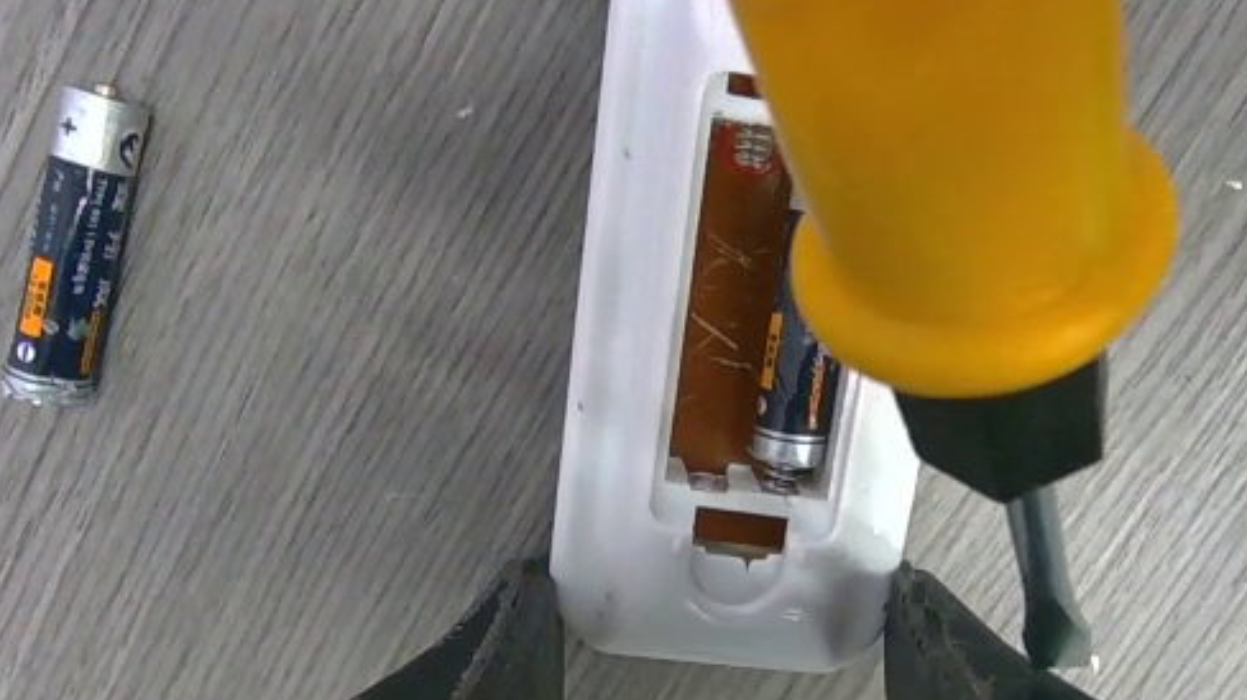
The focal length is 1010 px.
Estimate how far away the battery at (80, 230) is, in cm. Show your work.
Physical size ~ 4.3 cm
Endpoints: (45, 405), (109, 87)
Apparent size = sqrt((109 - 45)**2 + (405 - 87)**2) = 324 px
Distance = focal length * physical size / apparent size = 1010 * 4.3 / 324 = 13.4 cm
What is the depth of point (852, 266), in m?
0.046
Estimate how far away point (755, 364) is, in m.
0.132
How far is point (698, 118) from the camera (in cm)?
12.4
